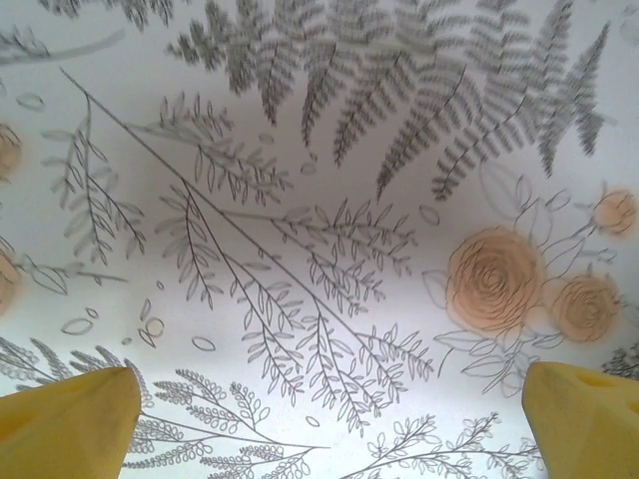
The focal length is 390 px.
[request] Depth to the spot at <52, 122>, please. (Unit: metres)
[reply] 0.119
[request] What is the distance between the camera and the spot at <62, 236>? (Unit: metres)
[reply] 0.122
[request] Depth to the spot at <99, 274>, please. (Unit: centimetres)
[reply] 12.4
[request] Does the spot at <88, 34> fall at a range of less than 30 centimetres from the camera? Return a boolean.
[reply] true
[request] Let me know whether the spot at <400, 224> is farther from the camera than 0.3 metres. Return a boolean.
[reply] false
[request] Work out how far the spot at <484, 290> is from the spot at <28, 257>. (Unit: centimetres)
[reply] 15.5
